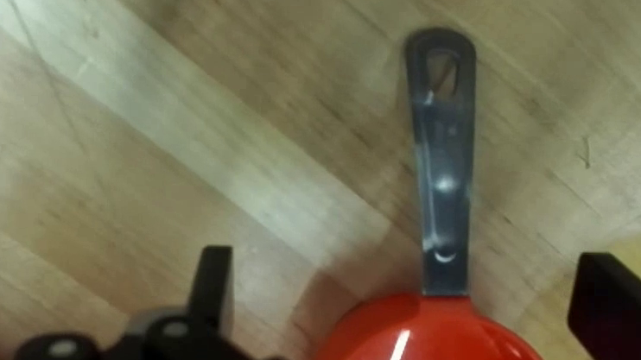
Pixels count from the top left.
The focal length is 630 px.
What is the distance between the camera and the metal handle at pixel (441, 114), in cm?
17.8 cm

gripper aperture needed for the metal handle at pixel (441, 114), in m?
0.015 m

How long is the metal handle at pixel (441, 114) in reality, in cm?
7.7 cm

